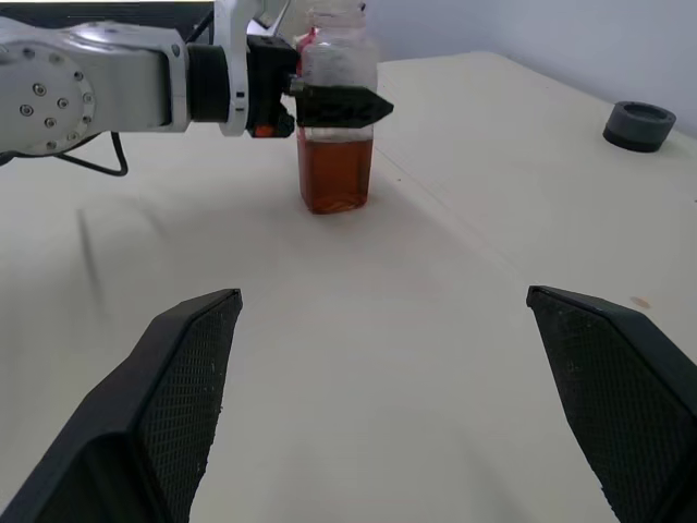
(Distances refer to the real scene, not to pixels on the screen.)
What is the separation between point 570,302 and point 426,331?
0.585 feet

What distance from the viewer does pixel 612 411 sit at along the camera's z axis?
7.2 centimetres

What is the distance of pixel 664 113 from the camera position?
48.1 centimetres

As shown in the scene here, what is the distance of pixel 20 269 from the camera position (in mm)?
294

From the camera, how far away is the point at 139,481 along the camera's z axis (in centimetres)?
5.9

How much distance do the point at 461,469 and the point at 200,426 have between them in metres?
0.160

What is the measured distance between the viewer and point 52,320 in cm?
25.9

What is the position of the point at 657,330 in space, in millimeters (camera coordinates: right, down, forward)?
(53, 12, 72)

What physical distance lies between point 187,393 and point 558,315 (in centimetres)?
7.4

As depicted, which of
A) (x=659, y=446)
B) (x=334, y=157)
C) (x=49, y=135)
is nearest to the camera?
(x=659, y=446)

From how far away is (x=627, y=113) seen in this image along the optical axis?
47.5 cm

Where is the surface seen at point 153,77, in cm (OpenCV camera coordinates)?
(-11.3, -10.9, 25.3)

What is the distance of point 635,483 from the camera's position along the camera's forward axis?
66mm

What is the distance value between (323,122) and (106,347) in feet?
0.648

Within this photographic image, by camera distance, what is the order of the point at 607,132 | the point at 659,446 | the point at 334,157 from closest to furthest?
the point at 659,446, the point at 334,157, the point at 607,132

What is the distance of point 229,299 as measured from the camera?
0.313ft

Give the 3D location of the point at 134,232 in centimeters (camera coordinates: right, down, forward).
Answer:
(-16.0, -2.3, 32.6)

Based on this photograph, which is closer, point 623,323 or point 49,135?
point 623,323

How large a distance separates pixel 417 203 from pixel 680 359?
1.054 ft

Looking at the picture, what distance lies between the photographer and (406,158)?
442 millimetres

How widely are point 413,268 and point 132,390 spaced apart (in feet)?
0.862

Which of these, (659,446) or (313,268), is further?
(313,268)
